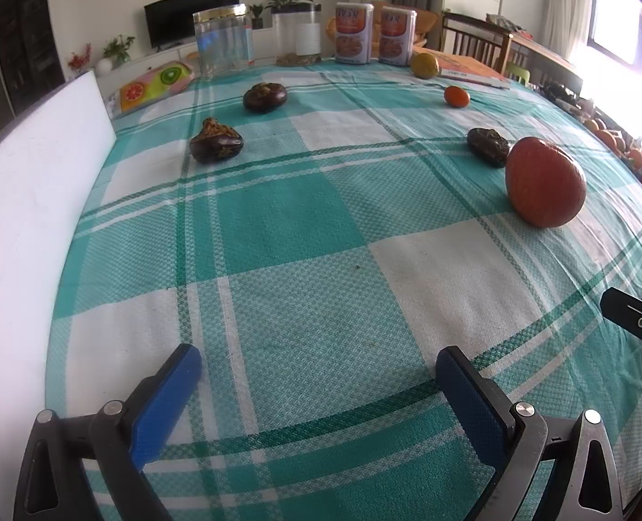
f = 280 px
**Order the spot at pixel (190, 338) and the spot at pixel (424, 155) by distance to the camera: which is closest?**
The spot at pixel (190, 338) sits closer.

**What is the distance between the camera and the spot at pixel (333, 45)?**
Maybe 40.8 centimeters.

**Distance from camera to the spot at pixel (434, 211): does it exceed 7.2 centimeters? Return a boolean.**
True

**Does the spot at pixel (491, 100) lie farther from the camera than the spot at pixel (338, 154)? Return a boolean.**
True

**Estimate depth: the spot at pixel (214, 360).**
It's 10.9 centimeters away.

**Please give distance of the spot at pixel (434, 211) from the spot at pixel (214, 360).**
Close to 15.0 centimeters.

